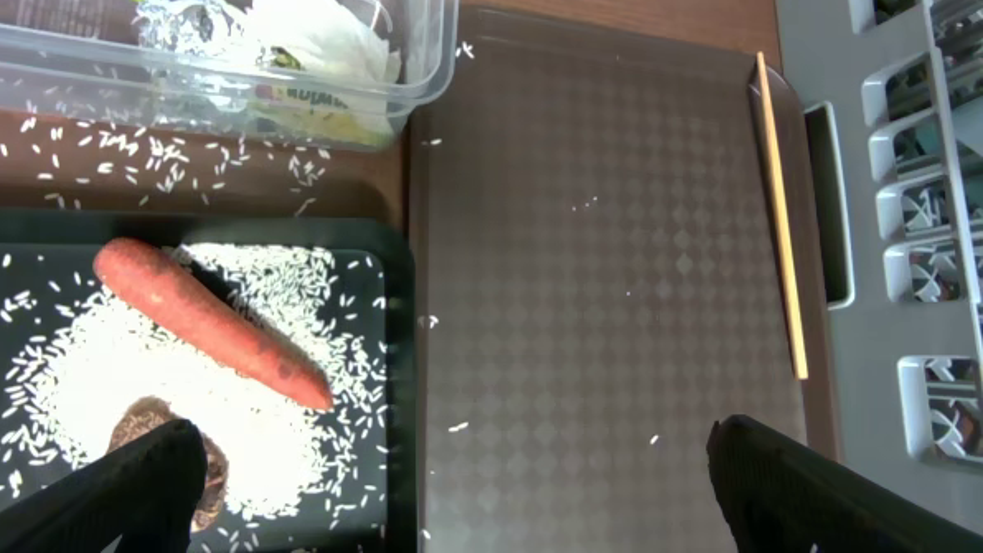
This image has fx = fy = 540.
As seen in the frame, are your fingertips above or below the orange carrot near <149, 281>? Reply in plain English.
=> In the frame, the fingertips are below the orange carrot near <149, 281>.
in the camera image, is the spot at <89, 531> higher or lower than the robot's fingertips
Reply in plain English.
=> In the camera image, the spot at <89, 531> appears lower than the robot's fingertips.
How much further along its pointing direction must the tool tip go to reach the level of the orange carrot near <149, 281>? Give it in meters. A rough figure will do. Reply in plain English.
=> The gripper's remaining advance to be level with the orange carrot near <149, 281> is 0.15m.
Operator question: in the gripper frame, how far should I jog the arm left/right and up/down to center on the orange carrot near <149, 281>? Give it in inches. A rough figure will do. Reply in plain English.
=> The in-plane displacement from the gripper axis to the orange carrot near <149, 281> amounts to 6in to the left and 2in down.
